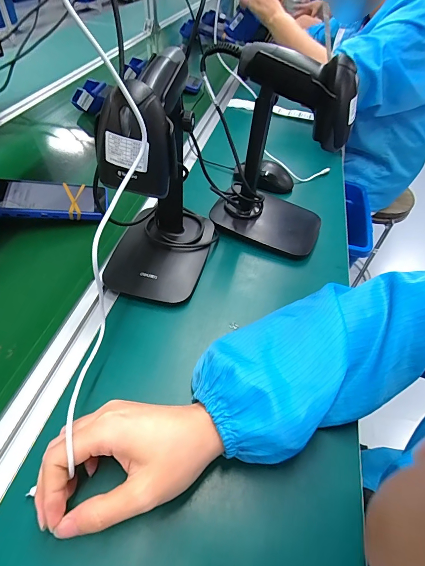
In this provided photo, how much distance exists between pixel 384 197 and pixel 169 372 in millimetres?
962

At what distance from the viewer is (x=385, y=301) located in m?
0.333

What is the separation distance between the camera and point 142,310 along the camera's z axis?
1.305 feet

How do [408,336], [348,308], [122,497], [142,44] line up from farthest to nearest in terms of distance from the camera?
[142,44] → [348,308] → [408,336] → [122,497]

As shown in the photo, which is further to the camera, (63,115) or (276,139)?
(63,115)

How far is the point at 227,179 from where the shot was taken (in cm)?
63.1

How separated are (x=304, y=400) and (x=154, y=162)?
0.785 feet

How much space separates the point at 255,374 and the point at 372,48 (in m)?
0.786

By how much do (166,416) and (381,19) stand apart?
943mm

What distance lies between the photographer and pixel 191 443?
248 mm

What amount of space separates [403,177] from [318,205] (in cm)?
56.0

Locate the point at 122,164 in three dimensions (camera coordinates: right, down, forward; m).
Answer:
(-0.078, -0.102, 0.277)

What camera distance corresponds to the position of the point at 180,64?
31.3 centimetres

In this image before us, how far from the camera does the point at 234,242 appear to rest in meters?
0.487

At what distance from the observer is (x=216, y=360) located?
0.953 ft

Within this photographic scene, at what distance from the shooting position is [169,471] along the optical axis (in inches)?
9.25

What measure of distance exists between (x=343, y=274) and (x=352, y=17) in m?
0.953

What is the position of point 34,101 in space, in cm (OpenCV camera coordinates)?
(-43.8, -44.5, 78.7)

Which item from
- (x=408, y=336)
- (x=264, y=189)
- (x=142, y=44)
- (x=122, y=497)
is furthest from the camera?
(x=142, y=44)

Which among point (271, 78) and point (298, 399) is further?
point (271, 78)

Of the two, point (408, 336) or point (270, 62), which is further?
point (270, 62)

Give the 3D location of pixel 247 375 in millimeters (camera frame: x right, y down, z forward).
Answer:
(30, 78, 272)

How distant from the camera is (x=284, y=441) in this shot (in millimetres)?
253
